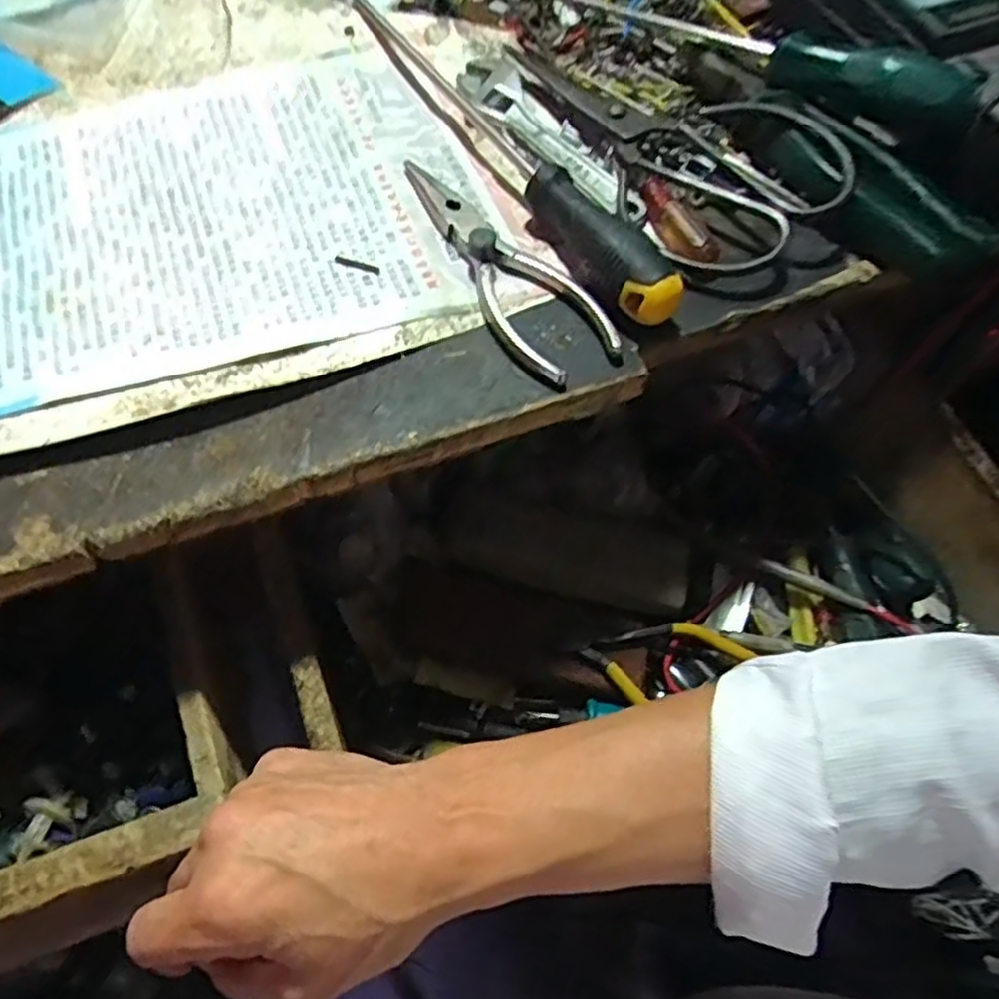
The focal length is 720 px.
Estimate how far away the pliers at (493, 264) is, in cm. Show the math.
Opposite edges: (403, 171), (624, 363)
Physical size across the view ≈ 13.8 cm
Apparent size = √((624 - 403)² + (363 - 171)²) = 293 px
Distance = focal length · physical size / apparent size = 720 · 13.8 / 293 = 33.9 cm
